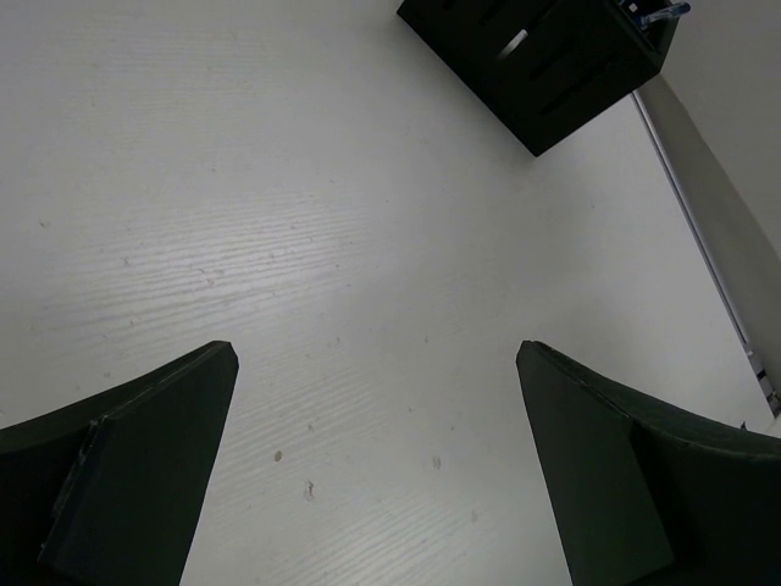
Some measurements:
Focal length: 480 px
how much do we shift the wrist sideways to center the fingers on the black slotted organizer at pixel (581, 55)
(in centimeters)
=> 15.8 cm right
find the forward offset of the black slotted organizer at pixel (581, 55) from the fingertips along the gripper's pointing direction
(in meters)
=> roughly 0.310 m
